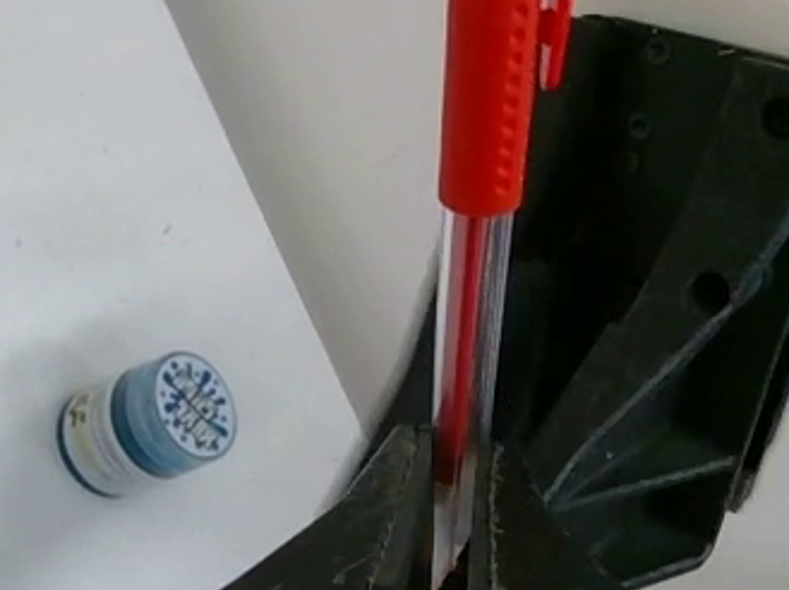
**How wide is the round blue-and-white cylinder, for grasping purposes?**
About 6.0 centimeters.

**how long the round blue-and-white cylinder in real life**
About 9.4 centimeters.

